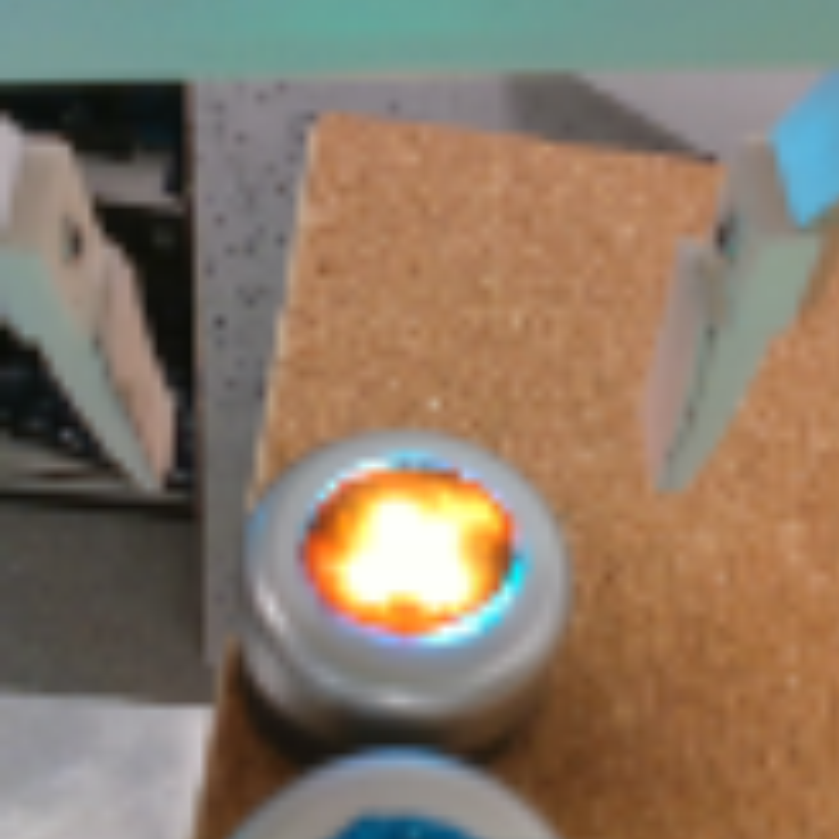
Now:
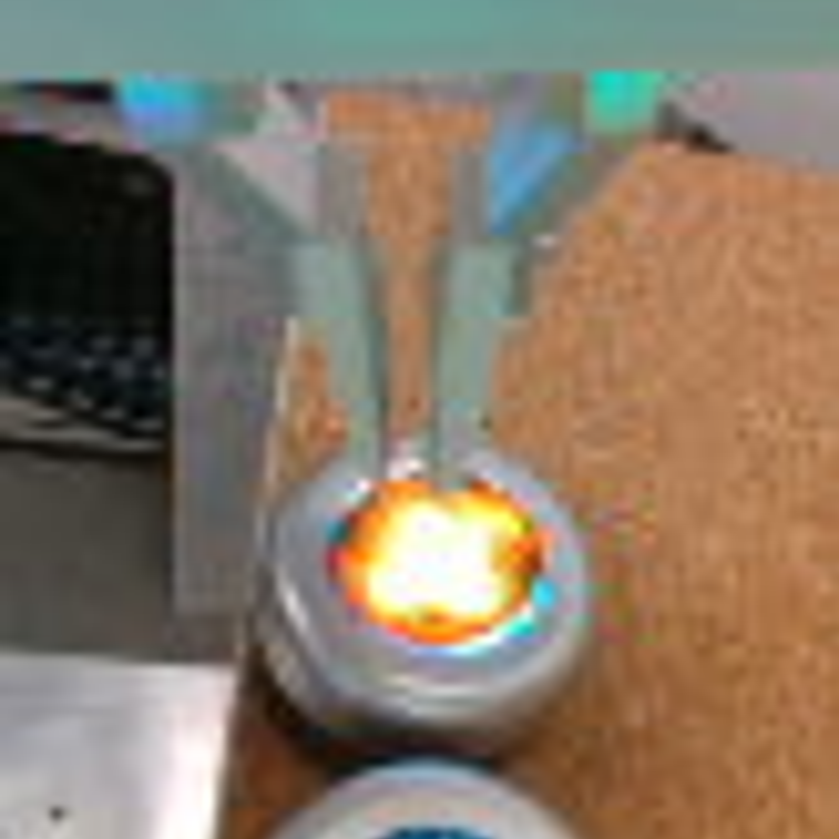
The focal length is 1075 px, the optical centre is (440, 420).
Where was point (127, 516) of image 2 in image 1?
[156, 566]
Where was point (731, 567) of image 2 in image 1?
[721, 567]
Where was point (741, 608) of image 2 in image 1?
[734, 606]
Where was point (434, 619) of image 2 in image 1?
[406, 609]
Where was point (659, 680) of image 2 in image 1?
[649, 678]
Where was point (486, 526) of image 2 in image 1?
[461, 518]
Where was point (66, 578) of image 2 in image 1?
[96, 629]
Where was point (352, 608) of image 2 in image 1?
[323, 599]
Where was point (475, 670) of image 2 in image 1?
[448, 659]
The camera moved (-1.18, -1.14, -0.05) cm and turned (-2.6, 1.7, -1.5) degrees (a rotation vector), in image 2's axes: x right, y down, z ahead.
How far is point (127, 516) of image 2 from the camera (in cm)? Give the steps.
In image 1: (156, 566)
Lens distortion: small
Corrected for the turn = (156, 566) rotated by (2.6, -1.7, 1.5) degrees = (120, 510)
Parallax in x = 120 - 127 = -7 px, too small to triangulate
Depth by eye ~ 181.5 cm
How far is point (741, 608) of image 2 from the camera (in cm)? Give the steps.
In image 1: (734, 606)
Lens distortion: small
Corrected for the turn = (734, 606) rotated by (2.6, -1.7, 1.5) degrees = (694, 562)
Parallax in x = 694 - 741 = -47 px
Pixels from centre = 694 - 440 = 254 px
Depth = (focal length * move right - pixels from centre * move ahead) / parallax = (1075 * (-1.18) - 254 * (-0.05)) / (-47) = (-1268.5 - (-12.7)) / (-47) = -1255.8 / (-47) = 26.7 cm
